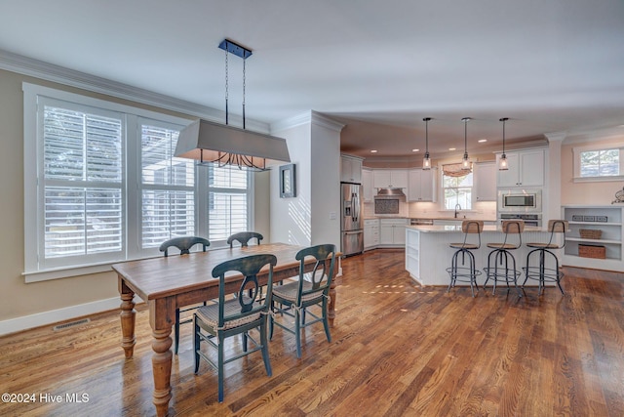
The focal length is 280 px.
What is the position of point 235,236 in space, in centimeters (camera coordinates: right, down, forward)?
(-94, 35, 344)

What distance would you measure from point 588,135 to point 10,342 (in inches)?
360

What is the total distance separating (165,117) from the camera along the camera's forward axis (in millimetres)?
3846

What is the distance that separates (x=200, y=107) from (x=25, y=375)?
11.4 ft

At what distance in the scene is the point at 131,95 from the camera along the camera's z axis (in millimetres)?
3527

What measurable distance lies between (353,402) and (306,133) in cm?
364

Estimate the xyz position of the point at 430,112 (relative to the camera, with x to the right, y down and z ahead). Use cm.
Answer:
(186, -150, 441)

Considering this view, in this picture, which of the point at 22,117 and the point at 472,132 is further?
the point at 472,132

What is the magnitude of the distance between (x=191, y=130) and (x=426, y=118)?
386 centimetres

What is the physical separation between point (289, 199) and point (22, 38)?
11.2 feet

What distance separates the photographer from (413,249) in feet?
15.5

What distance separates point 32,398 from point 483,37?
436 cm

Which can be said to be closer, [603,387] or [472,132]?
[603,387]

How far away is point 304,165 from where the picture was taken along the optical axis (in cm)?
449

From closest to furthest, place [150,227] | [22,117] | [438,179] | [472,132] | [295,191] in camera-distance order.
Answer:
[22,117]
[150,227]
[295,191]
[472,132]
[438,179]

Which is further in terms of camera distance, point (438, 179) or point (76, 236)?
point (438, 179)

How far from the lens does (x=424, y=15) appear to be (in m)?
2.13

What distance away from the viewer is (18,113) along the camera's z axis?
283 centimetres

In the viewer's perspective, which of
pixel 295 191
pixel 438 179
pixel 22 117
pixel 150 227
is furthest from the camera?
pixel 438 179

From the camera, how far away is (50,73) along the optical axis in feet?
9.78

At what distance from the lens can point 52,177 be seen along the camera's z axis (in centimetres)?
300

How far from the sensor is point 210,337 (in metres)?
2.43

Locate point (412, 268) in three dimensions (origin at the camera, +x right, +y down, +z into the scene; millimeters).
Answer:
(1703, 1004, 4746)
